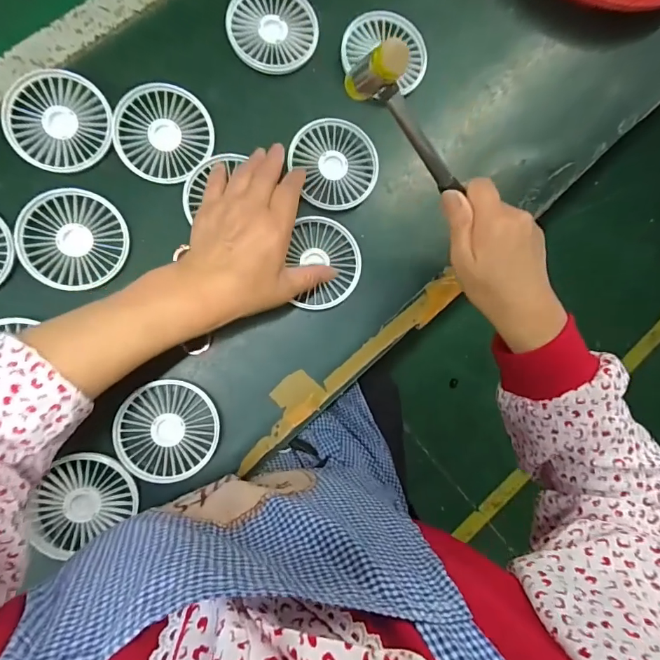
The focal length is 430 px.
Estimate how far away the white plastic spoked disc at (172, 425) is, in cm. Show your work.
Opposite edges: (111, 431), (220, 431)
Actual span: about 9.9 cm
Apparent span = 220 - 111 = 109 px
Distance = focal length * actual span / apparent span = 430 * 9.9 / 109 = 39.1 cm
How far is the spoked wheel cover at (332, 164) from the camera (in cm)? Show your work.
Opposite edges: (331, 117), (331, 211)
Actual span: about 9.3 cm
Apparent span = 211 - 117 = 94 px
Distance = focal length * actual span / apparent span = 430 * 9.3 / 94 = 42.5 cm
